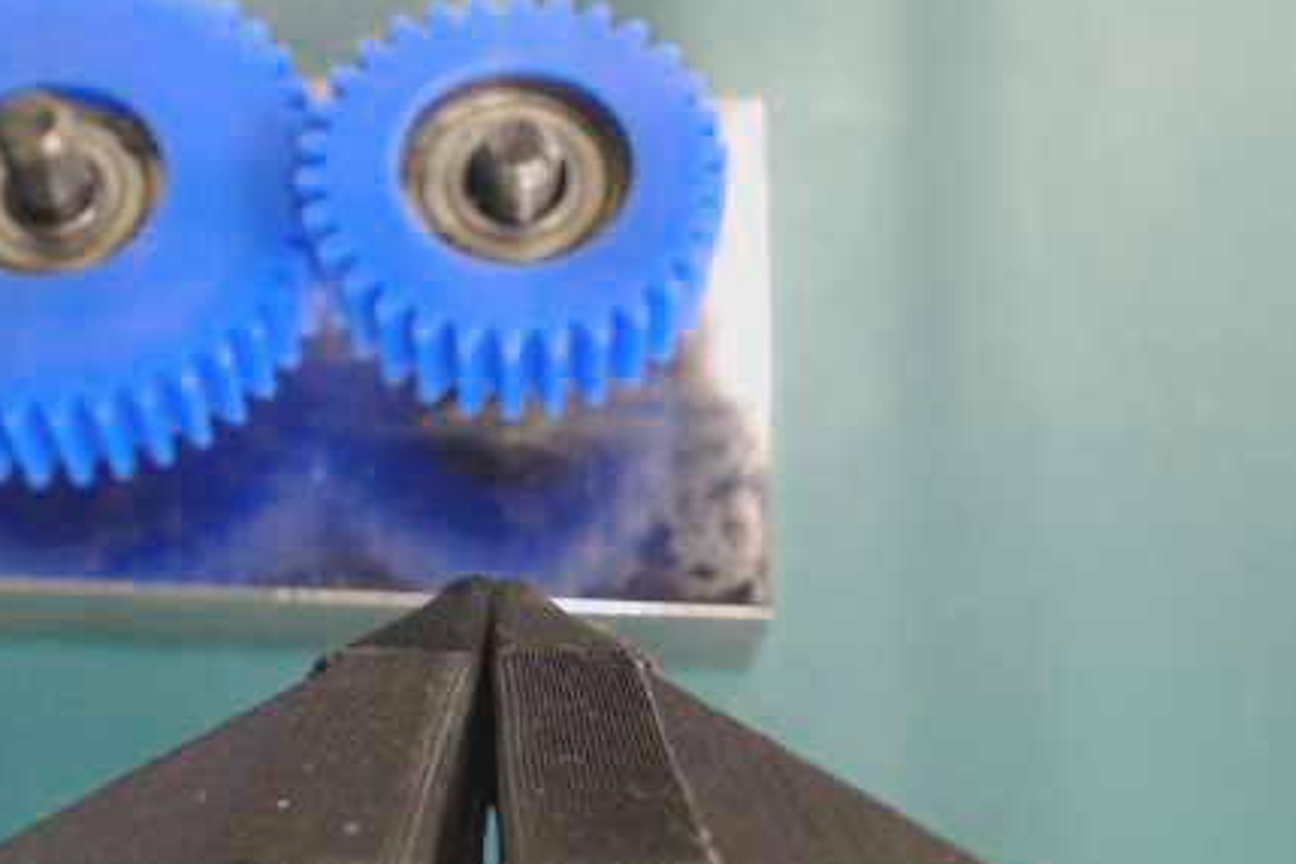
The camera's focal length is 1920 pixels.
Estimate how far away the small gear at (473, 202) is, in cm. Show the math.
Real span ≈ 6.0 cm
Edge pixels: (298, 189), (720, 222)
Apparent span = sqrt((720 - 298)^2 + (222 - 189)^2) = 423 px
Depth = focal length * real span / apparent span = 1920 * 6.0 / 423 = 27.2 cm
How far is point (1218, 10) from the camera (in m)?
0.379
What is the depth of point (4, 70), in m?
0.286
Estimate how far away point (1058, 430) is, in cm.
34.0
